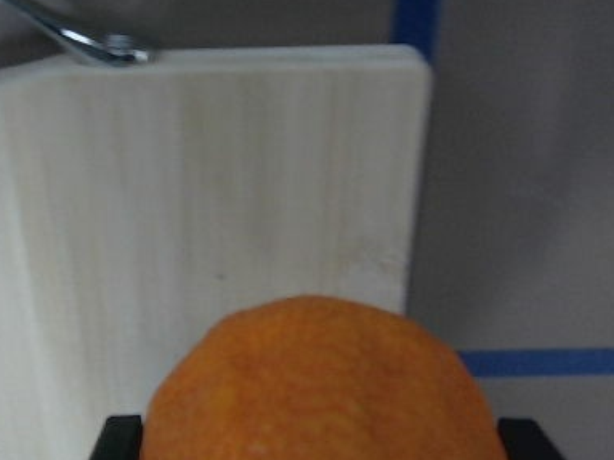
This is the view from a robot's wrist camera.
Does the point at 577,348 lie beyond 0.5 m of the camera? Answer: nope
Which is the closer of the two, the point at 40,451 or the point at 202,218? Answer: the point at 202,218
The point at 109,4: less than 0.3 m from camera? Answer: yep
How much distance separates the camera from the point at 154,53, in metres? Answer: 0.161 m
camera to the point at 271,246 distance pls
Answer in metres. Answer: 0.177 m
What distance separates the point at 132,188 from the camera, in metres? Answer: 0.168 m
